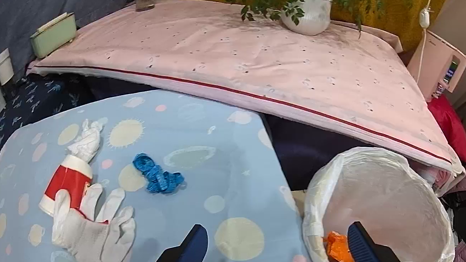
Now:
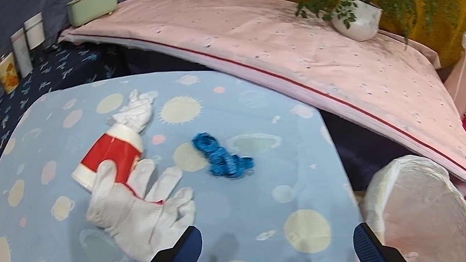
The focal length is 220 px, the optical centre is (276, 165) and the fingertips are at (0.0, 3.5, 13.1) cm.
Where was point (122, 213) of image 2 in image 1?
[77, 234]
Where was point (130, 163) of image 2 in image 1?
[81, 190]
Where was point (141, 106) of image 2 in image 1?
[91, 134]
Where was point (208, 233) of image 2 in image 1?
[148, 247]
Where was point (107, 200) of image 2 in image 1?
[65, 224]
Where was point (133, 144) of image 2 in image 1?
[82, 172]
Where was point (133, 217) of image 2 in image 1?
[86, 237]
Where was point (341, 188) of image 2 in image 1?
[276, 191]
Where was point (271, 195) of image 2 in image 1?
[203, 206]
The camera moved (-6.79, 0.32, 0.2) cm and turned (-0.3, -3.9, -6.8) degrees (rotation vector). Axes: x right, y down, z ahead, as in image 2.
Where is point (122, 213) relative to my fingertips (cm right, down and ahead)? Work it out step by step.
In image 1: (77, 234)
Lens distortion: too large to triangulate
Estimated depth ≈ 17.3 cm
Right of the camera ≈ -15.0 cm
Down from the camera ≈ 4.7 cm
Offset = (right, down, depth) − fingertips = (-15.0, 4.7, 17.3) − (0.0, 3.5, 13.1) = (-15.0, 1.2, 4.2) cm
Would the fingertips close on that exact spot? no
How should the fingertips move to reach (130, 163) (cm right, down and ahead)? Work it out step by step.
In image 1: (81, 190)
Lens distortion: too large to triangulate
Estimated depth ≈ 20.4 cm
Right of the camera ≈ -16.0 cm
Down from the camera ≈ -0.2 cm
Offset = (right, down, depth) − fingertips = (-16.0, -0.2, 20.4) − (0.0, 3.5, 13.1) = (-16.0, -3.7, 7.3) cm
Would the fingertips close on that exact spot? no
